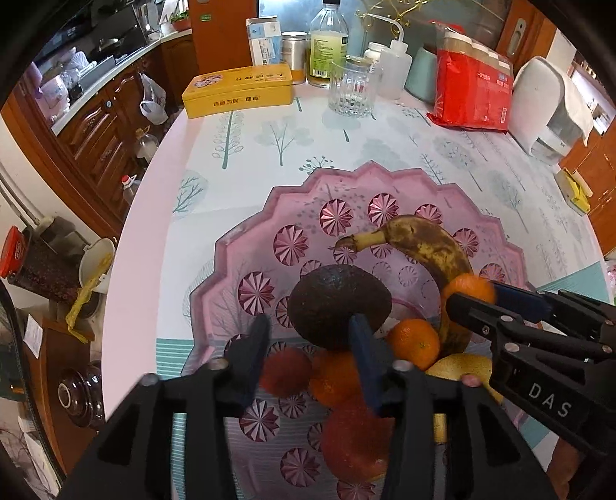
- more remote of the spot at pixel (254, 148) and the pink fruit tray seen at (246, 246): The spot at pixel (254, 148).
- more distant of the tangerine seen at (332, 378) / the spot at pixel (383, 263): The spot at pixel (383, 263).
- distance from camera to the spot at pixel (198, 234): 0.221 m.
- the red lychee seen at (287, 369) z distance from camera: 0.126 m.
